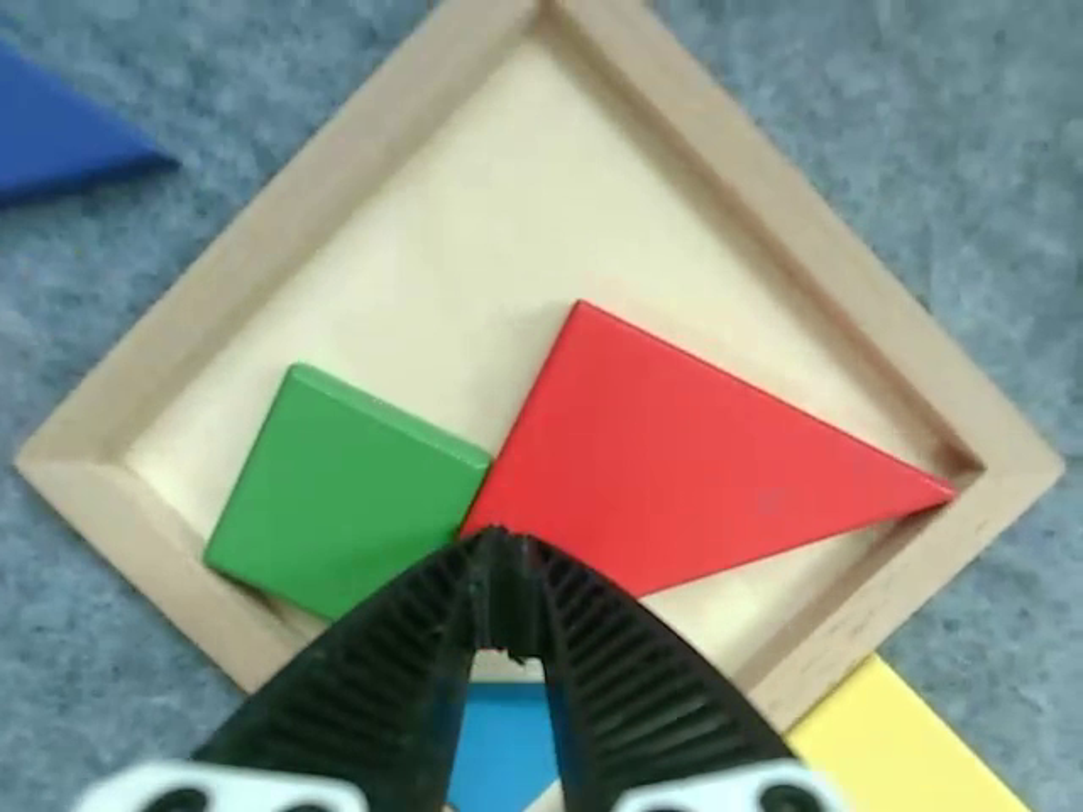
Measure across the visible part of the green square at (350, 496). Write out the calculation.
Actual size ~ 3.6 cm
Edges: (299, 607), (393, 406)
Size in the image = sqrt((393 - 299)**2 + (607 - 406)**2) = 222 px
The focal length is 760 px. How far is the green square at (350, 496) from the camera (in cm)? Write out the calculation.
Depth = focal length * actual size / size in the image = 760 * 3.6 / 222 = 12.3 cm
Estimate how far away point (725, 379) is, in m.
0.120
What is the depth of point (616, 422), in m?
0.121
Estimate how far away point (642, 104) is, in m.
0.118
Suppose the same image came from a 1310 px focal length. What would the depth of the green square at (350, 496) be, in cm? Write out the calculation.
Depth = focal length * actual size / size in the image = 1310 * 3.6 / 222 = 21.2 cm
